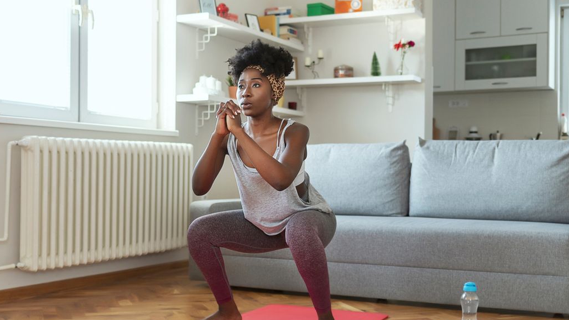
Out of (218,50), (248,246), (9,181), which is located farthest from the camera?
(218,50)

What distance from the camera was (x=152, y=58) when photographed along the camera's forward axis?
436cm

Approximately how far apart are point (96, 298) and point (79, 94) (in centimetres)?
118

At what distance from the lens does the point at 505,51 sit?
248 inches

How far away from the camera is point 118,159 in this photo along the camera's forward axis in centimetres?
372

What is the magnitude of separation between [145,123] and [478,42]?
3.47 metres

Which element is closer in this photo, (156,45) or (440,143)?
(440,143)

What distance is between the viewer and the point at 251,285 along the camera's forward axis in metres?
3.48

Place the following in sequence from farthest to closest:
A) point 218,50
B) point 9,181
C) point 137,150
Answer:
point 218,50
point 137,150
point 9,181

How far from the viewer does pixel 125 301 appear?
3.25 metres

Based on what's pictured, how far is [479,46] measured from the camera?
6.36 meters

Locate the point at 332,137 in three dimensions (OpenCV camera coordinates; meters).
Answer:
(0.38, -0.18, 5.45)

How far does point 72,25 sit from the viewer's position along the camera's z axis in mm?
3779

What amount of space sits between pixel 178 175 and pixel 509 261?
204 cm

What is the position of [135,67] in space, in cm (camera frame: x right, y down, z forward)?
(-92, -58, 426)

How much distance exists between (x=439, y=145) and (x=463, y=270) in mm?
885

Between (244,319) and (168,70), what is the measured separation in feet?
6.77

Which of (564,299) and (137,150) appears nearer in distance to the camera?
(564,299)

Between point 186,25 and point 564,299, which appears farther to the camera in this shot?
point 186,25

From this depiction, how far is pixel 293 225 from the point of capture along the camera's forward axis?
92.9 inches

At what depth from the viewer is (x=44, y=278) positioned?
3442 mm

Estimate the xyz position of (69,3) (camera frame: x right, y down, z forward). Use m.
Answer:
(-1.18, -0.86, 3.77)

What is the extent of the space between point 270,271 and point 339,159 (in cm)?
80
